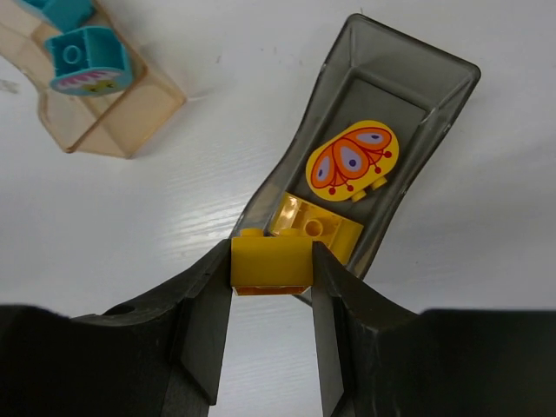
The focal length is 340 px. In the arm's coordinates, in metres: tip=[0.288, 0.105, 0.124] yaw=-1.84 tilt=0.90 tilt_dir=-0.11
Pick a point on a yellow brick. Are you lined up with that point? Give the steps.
Yellow brick: at (271, 261)
Where the gripper would land if it went straight down: (272, 249)
Offset right in the image ~ 0.005 m
Offset up in the image ~ -0.002 m
Image right, in the arm's axes = (cos(yaw), sin(yaw)) = (cos(-1.84), sin(-1.84)) = (-0.266, -0.964)
Image up, in the arm's axes = (-sin(yaw), cos(yaw)) = (0.964, -0.266)
Move = offset right * image right + offset up * image up = 0.005 * (-0.266, -0.964) + (-0.002) * (0.964, -0.266) = (-0.003, -0.004) m
Goal = tip + move = (0.288, 0.105) + (-0.003, -0.004) = (0.285, 0.101) m
Length of the move = sqrt((-0.003)**2 + (-0.004)**2) = 0.005 m
Lined up (within 0.02 m)? 0.005 < 0.02, so yes
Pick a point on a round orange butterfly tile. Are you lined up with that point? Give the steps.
Round orange butterfly tile: at (352, 162)
Where the gripper would land if it went straight down: (272, 249)
Offset right in the image ~ 0.033 m
Offset up in the image ~ 0.050 m
Image right, in the arm's axes = (cos(yaw), sin(yaw)) = (cos(-1.84), sin(-1.84)) = (-0.266, -0.964)
Image up, in the arm's axes = (-sin(yaw), cos(yaw)) = (0.964, -0.266)
Move = offset right * image right + offset up * image up = 0.033 * (-0.266, -0.964) + 0.050 * (0.964, -0.266) = (0.039, -0.045) m
Goal = tip + move = (0.288, 0.105) + (0.039, -0.045) = (0.327, 0.060) m
Length of the move = sqrt(0.039**2 + (-0.045)**2) = 0.060 m
Lined up (within 0.02 m)? 0.060 >= 0.02, so no
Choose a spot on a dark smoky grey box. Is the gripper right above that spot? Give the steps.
Dark smoky grey box: at (395, 87)
Where the gripper would land if it went straight down: (272, 249)
Offset right in the image ~ 0.064 m
Offset up in the image ~ 0.108 m
Image right, in the arm's axes = (cos(yaw), sin(yaw)) = (cos(-1.84), sin(-1.84)) = (-0.266, -0.964)
Image up, in the arm's axes = (-sin(yaw), cos(yaw)) = (0.964, -0.266)
Move = offset right * image right + offset up * image up = 0.064 * (-0.266, -0.964) + 0.108 * (0.964, -0.266) = (0.087, -0.090) m
Goal = tip + move = (0.288, 0.105) + (0.087, -0.090) = (0.375, 0.015) m
Length of the move = sqrt(0.087**2 + (-0.090)**2) = 0.125 m
Lined up (within 0.02 m)? 0.125 >= 0.02, so no
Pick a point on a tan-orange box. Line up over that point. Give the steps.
Tan-orange box: at (117, 130)
Where the gripper would land if it went straight down: (272, 249)
Offset right in the image ~ -0.128 m
Offset up in the image ~ 0.074 m
Image right, in the arm's axes = (cos(yaw), sin(yaw)) = (cos(-1.84), sin(-1.84)) = (-0.266, -0.964)
Image up, in the arm's axes = (-sin(yaw), cos(yaw)) = (0.964, -0.266)
Move = offset right * image right + offset up * image up = -0.128 * (-0.266, -0.964) + 0.074 * (0.964, -0.266) = (0.105, 0.104) m
Goal = tip + move = (0.288, 0.105) + (0.105, 0.104) = (0.393, 0.209) m
Length of the move = sqrt(0.105**2 + 0.104**2) = 0.148 m
Lined up to begin with (within 0.02 m)? 0.148 >= 0.02, so no
